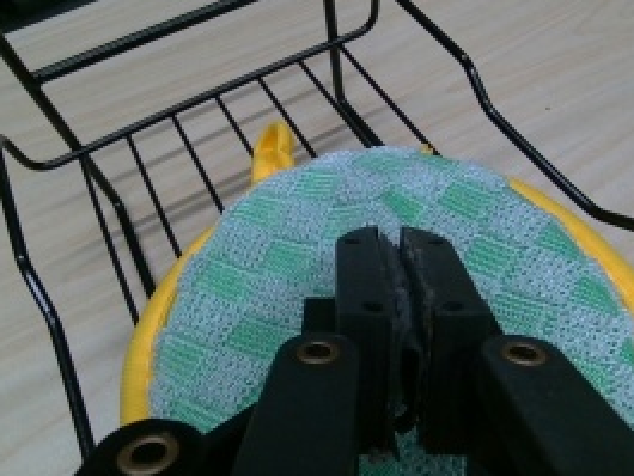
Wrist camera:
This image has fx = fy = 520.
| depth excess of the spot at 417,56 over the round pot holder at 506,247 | 123mm |
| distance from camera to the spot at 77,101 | 258mm |
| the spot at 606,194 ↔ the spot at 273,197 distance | 129mm |
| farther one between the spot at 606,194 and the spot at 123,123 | the spot at 123,123 |
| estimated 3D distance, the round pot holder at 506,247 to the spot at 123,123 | 192mm |
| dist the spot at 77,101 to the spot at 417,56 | 165mm |
